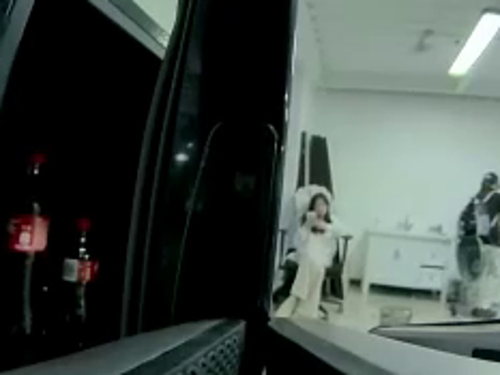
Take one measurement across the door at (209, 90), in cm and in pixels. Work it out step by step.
Actual span ≈ 4.3 cm
Edge pixels: (162, 86), (286, 98)
Span in the image = √((286 - 162)² + (98 - 86)²) = 125 px
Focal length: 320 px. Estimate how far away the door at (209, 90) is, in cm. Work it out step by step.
Depth = focal length × actual span / span in the image = 320 × 4.3 / 125 = 11.0 cm
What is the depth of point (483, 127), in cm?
376.4
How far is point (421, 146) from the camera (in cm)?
395.6
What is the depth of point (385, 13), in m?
3.148
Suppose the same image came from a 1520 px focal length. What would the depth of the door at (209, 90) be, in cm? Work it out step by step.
Depth = focal length × actual span / span in the image = 1520 × 4.3 / 125 = 52.3 cm
